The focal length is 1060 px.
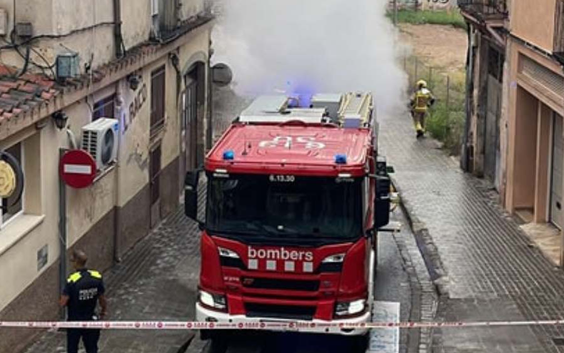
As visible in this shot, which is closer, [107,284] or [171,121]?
[107,284]

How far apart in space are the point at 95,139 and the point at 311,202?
385cm

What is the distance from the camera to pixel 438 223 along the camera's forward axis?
21.8 meters

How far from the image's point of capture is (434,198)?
80.6 ft

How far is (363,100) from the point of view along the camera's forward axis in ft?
57.8

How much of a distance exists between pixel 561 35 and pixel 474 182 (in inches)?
367

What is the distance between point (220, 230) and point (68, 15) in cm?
392

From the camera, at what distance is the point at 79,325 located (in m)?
11.6

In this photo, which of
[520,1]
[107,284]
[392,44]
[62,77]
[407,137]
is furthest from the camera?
[392,44]

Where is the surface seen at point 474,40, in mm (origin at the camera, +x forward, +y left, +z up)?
(27714, -4996, 3520)

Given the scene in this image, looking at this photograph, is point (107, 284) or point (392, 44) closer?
point (107, 284)

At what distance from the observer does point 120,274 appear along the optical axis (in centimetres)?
1729

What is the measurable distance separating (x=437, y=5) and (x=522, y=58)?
42811 millimetres

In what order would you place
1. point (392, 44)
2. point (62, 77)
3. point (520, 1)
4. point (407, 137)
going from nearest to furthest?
point (62, 77) → point (520, 1) → point (407, 137) → point (392, 44)

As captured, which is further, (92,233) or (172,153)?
(172,153)

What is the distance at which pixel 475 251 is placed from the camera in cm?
1939

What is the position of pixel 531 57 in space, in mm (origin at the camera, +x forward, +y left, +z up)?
(21049, -4911, 2348)

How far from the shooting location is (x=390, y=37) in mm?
40433

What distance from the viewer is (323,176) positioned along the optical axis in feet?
40.6

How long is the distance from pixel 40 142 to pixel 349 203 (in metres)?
4.07

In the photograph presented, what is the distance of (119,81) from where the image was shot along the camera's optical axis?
1740 cm

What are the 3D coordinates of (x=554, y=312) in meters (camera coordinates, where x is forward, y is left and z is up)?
(15.53, -3.97, -1.98)

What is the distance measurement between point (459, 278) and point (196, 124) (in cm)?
1033
